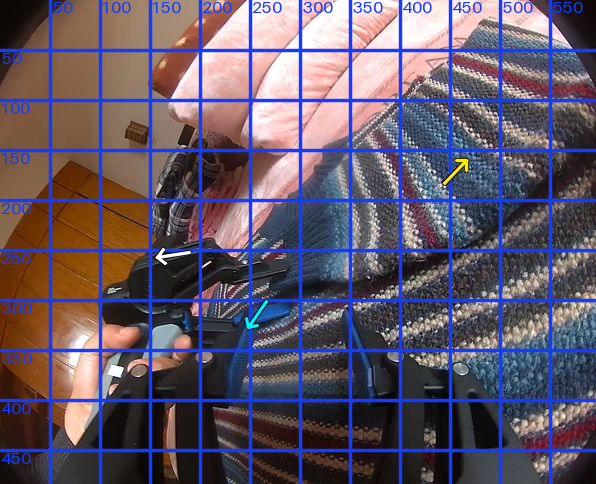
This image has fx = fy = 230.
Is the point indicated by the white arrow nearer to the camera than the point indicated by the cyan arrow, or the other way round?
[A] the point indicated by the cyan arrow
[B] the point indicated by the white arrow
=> A
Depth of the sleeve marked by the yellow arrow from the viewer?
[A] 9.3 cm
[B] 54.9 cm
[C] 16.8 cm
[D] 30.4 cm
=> A
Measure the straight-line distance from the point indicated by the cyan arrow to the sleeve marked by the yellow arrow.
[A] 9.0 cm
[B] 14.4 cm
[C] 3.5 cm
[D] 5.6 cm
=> B
